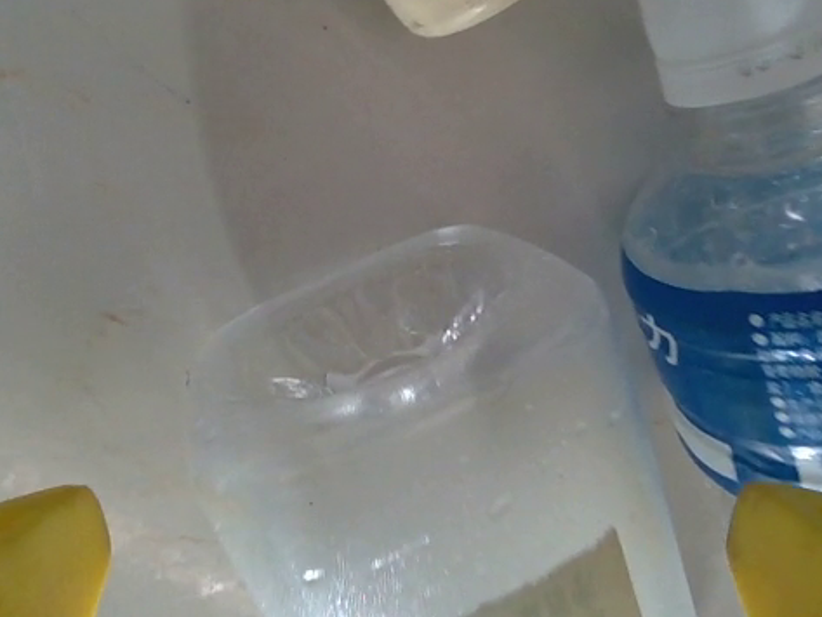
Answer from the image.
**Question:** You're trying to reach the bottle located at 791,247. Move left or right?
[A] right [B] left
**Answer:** [A] right

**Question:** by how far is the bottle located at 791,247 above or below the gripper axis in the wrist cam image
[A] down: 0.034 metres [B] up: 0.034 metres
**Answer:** [B] up: 0.034 metres

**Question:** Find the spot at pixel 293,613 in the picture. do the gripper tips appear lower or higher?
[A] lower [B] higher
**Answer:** [B] higher

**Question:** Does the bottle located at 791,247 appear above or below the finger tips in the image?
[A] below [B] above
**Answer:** [B] above

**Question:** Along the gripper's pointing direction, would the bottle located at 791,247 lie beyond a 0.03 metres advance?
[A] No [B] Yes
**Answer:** [A] No

